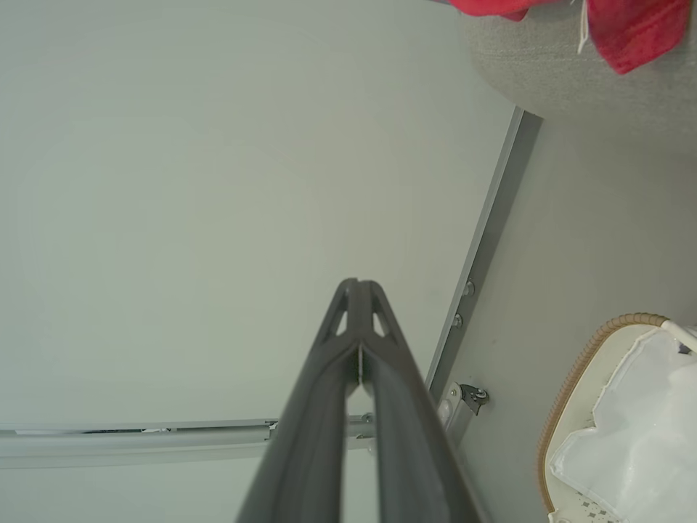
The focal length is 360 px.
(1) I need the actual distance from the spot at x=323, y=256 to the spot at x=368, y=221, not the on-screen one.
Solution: 11.5 centimetres.
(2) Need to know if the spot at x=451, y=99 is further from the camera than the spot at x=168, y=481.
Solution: No.
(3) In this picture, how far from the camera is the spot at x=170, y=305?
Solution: 71.3 centimetres.
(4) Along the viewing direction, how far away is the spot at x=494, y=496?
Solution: 72.5 centimetres.
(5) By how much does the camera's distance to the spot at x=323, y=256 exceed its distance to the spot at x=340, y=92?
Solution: 12.4 centimetres.
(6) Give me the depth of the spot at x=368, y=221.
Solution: 70.6 centimetres.
